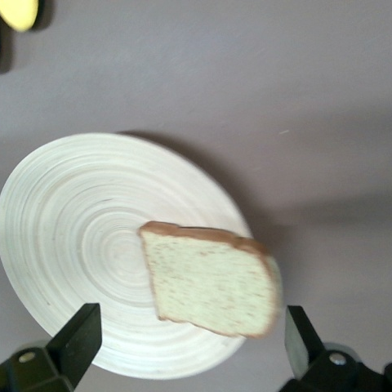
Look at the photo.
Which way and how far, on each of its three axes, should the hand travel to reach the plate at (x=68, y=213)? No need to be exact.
Left: 15 centimeters, up: 2 centimeters, forward: 20 centimeters
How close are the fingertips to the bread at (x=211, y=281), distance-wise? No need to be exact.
13 centimeters
